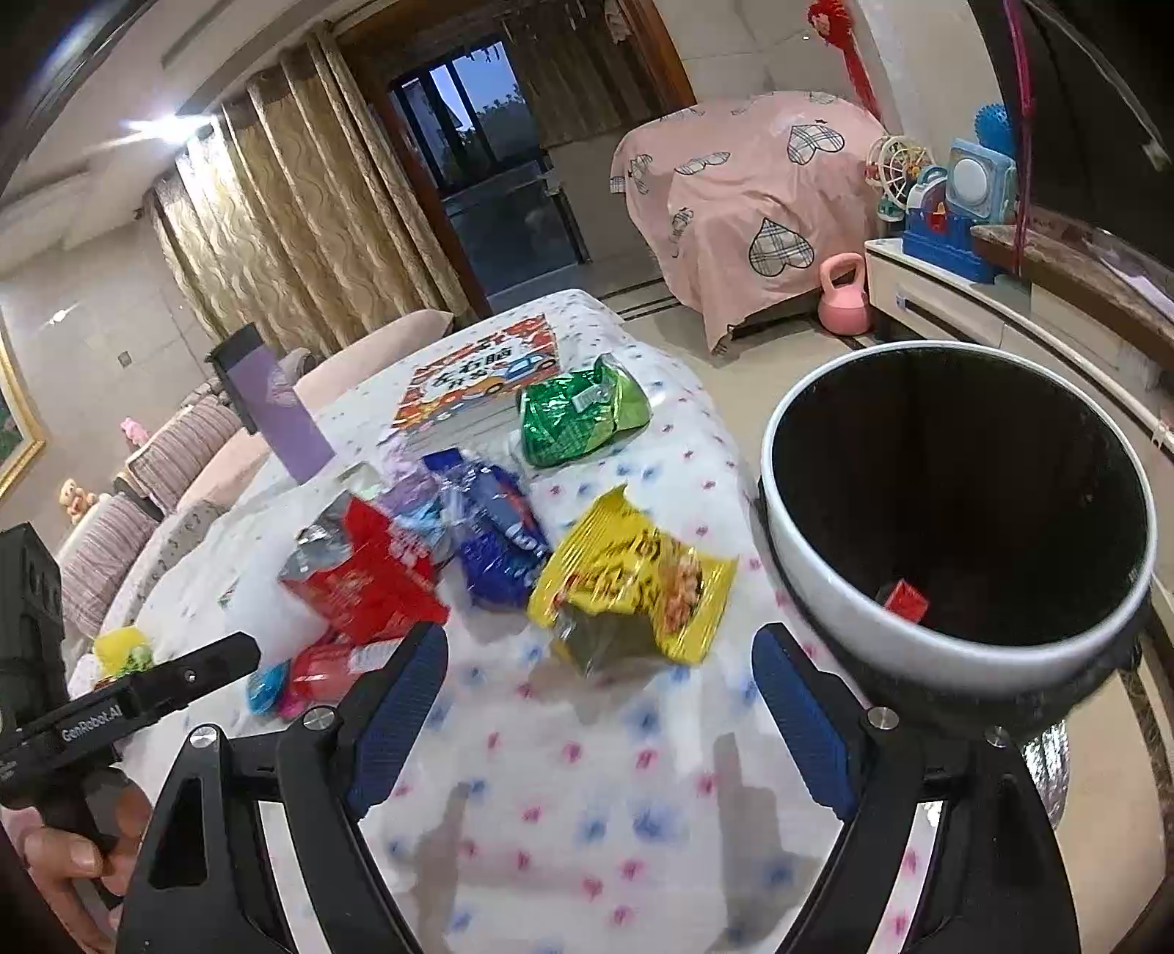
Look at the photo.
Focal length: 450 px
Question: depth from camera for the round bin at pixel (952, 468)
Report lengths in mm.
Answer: about 224 mm

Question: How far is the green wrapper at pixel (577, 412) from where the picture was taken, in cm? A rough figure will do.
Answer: about 28 cm

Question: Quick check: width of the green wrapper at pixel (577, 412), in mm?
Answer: about 77 mm

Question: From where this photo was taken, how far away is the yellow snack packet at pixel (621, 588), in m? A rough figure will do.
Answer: about 0.14 m

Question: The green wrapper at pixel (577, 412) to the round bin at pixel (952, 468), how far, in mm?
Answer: about 249 mm

